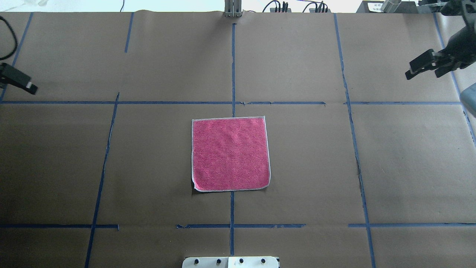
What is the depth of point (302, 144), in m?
0.848
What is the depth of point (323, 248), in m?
0.736
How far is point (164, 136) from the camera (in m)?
0.853
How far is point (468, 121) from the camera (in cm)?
88.6
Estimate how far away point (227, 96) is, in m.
0.902
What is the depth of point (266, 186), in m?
0.794
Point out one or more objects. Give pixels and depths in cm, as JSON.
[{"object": "black rectangular tray", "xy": [366, 6], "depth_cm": 110.1}, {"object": "aluminium frame post", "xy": [232, 8], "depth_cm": 99.2}, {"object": "small steel cup", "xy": [388, 6], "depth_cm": 107.7}]
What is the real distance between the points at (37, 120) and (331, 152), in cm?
97.6
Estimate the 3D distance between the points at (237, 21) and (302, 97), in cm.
40.5
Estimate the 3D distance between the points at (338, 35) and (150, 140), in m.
0.799
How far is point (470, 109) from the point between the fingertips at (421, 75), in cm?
20.5
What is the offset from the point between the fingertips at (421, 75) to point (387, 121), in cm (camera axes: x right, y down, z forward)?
2.1, 11.1, 19.4
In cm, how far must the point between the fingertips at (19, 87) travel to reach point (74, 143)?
24.4
